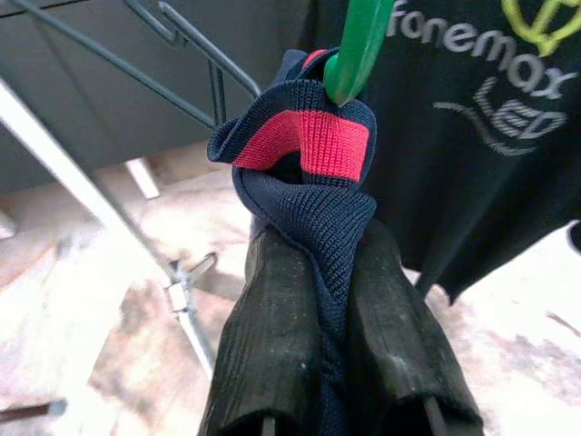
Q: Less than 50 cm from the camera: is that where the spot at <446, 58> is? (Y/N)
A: Y
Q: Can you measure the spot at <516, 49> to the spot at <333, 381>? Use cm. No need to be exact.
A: approx. 40 cm
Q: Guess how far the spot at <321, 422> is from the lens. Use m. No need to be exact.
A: approx. 0.06 m
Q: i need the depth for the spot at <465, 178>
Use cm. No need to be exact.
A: approx. 48 cm
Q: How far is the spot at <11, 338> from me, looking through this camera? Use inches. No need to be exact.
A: approx. 33 in
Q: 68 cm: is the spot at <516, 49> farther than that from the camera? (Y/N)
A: N
